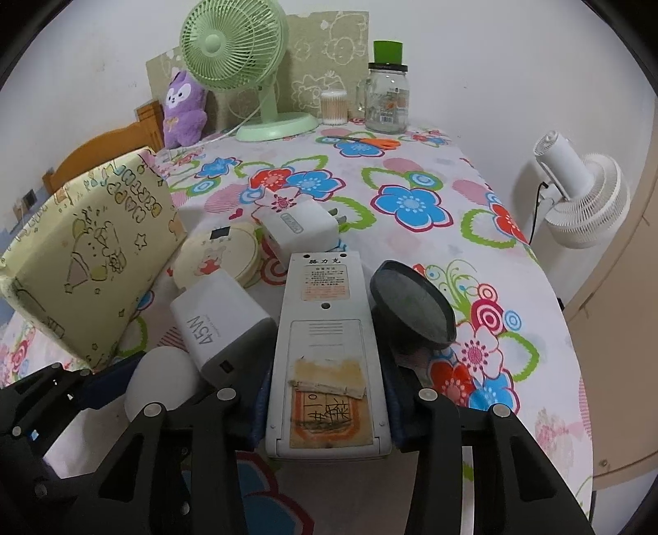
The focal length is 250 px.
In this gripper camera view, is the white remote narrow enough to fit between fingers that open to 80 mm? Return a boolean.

true

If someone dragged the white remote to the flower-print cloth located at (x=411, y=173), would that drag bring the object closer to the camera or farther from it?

farther

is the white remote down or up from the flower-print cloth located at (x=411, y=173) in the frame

down

